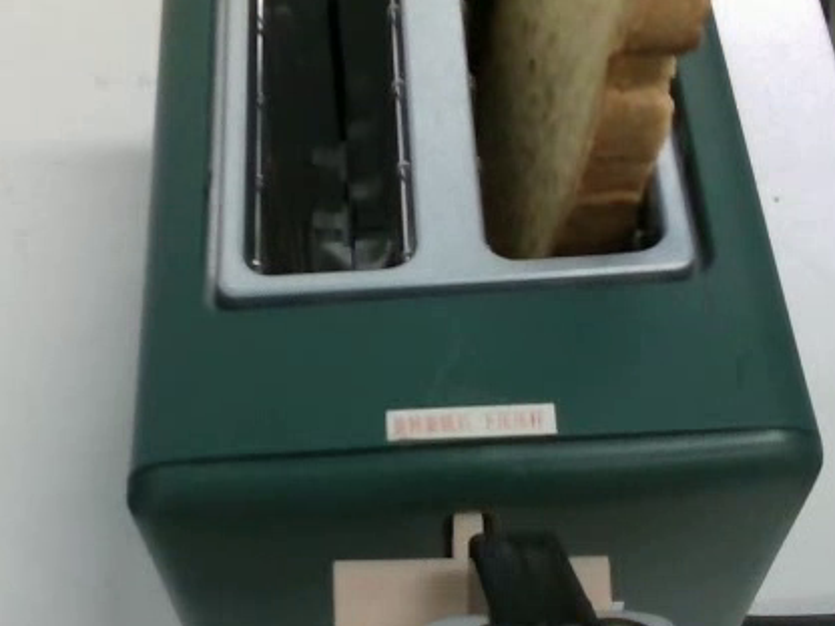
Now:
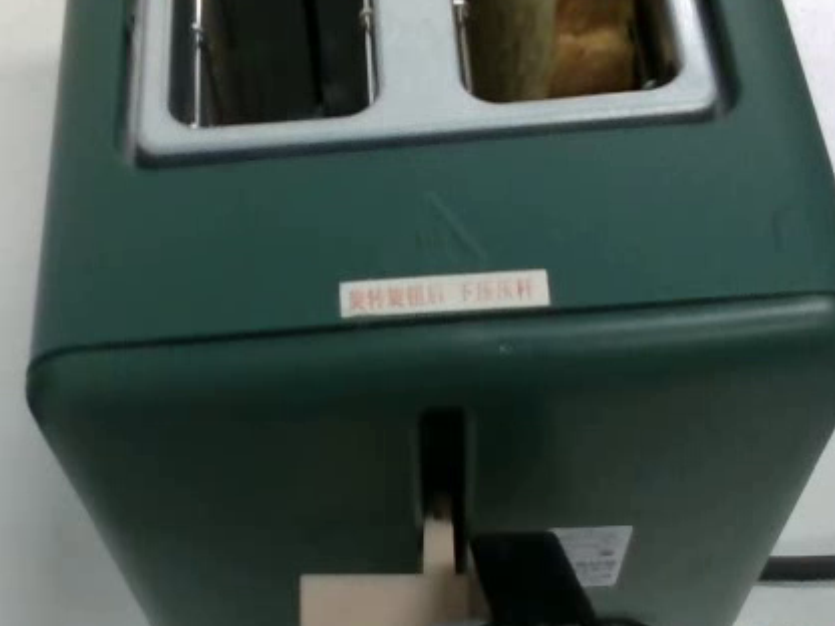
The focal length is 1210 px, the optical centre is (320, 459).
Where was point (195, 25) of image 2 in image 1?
[257, 179]
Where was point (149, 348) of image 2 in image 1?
[229, 462]
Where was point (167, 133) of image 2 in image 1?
[243, 279]
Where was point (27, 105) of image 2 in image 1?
[81, 191]
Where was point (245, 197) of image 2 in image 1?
[306, 335]
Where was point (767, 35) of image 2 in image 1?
[737, 204]
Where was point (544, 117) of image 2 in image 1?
[552, 271]
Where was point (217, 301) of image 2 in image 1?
[285, 425]
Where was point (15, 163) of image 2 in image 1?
[71, 245]
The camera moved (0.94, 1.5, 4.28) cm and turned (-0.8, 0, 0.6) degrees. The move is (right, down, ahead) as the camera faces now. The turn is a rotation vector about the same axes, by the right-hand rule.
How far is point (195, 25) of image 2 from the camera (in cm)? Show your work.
Match in image 1: (257, 179)
Lens distortion: small
Corrected for the turn = (257, 179) rotated by (0.8, 0, -0.6) degrees = (254, 162)
Parallax in y = 162 − 25 = 137 px
Pixels from centre = 162 − 459 = -297 px
Depth = (focal length × move down − pixels from centre × move ahead) / parallax = (1210 × 1.5 − (-297) × 4.28) / 137 = (1815 − (-1271.16)) / 137 = 3086.16 / 137 = 22.5 cm
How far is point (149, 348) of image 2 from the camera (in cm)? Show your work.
Match in image 1: (229, 462)
Lens distortion: small
Corrected for the turn = (229, 462) rotated by (0.8, 0, -0.6) degrees = (229, 446)
Parallax in y = 446 − 348 = 98 px
Pixels from centre = 446 − 459 = -13 px
Depth = (focal length × move down − pixels from centre × move ahead) / parallax = (1210 × 1.5 − (-13) × 4.28) / 98 = (1815 − (-55.64)) / 98 = 1870.64 / 98 = 19.1 cm
